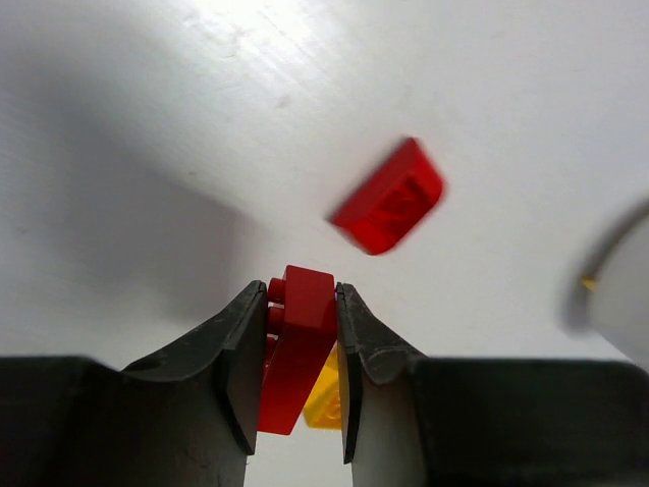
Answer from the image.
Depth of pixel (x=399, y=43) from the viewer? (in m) 0.190 metres
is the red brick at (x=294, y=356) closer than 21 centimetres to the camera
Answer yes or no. Yes
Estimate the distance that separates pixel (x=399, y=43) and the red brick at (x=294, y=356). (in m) 0.151 metres
